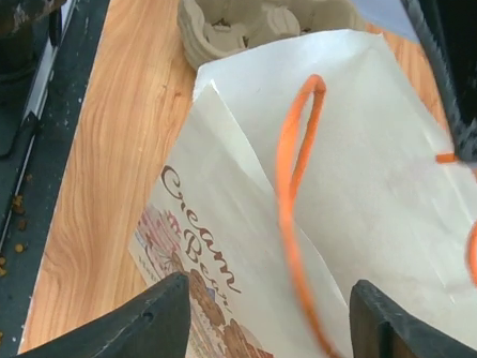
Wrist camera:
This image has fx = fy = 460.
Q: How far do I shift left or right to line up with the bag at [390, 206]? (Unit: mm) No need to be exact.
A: right 71 mm
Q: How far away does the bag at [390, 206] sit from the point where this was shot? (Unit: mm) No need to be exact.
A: approximately 291 mm
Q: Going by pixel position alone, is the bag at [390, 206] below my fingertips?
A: no
